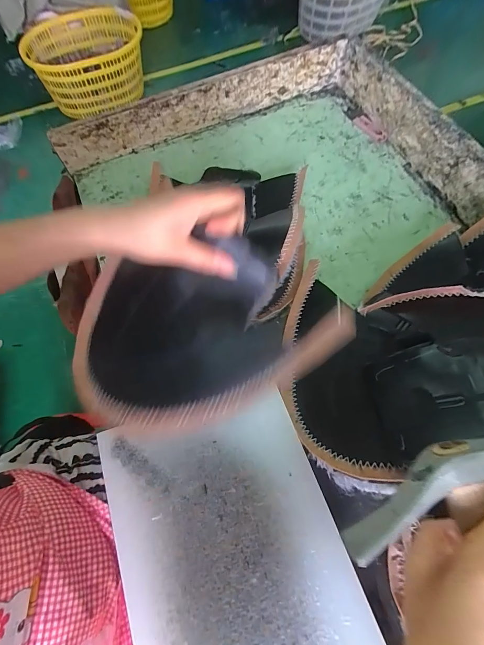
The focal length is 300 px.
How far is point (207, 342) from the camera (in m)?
0.258
